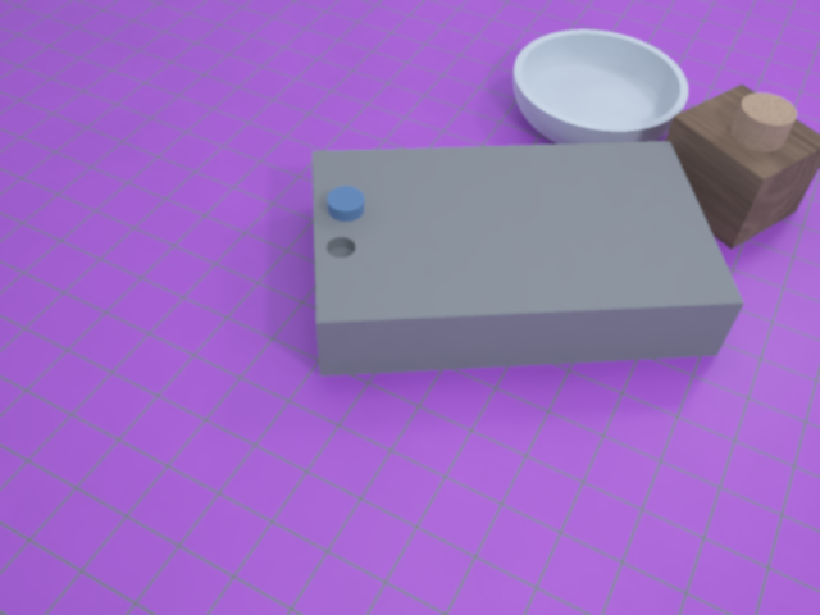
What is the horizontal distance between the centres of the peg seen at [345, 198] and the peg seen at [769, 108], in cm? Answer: 22
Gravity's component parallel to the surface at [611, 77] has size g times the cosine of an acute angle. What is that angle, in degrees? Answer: 90
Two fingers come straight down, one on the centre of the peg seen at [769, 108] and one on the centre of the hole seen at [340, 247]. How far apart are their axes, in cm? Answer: 23
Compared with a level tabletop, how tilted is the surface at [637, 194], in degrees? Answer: 0
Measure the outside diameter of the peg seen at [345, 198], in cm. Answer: 2
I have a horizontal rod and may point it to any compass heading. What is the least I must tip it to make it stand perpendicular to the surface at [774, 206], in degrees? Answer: 0
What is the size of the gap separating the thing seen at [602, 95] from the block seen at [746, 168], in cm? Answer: 2
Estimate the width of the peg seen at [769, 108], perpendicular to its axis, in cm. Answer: 3
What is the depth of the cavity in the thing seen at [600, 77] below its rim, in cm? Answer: 2
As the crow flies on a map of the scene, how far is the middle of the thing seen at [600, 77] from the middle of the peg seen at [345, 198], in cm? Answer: 21
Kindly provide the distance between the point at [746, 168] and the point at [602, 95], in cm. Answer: 14
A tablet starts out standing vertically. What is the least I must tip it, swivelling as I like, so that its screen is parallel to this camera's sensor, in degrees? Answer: 49
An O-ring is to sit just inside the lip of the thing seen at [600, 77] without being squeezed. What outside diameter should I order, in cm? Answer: 10
